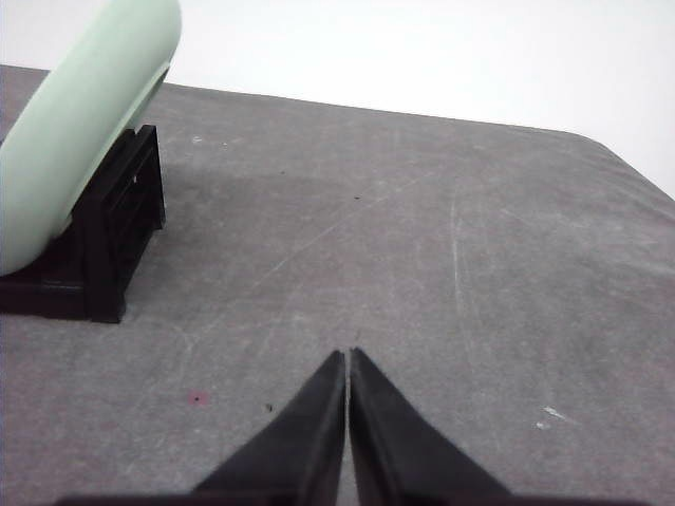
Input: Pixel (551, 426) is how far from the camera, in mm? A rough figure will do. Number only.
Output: 257
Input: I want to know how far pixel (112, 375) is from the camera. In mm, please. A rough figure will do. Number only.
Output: 252
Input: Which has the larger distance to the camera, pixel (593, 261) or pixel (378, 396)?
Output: pixel (593, 261)
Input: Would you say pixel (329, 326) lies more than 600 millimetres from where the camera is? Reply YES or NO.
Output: NO
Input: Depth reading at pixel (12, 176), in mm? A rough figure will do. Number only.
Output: 197
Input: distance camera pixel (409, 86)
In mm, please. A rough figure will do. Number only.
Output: 681
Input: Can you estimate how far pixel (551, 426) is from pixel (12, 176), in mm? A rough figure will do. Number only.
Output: 284
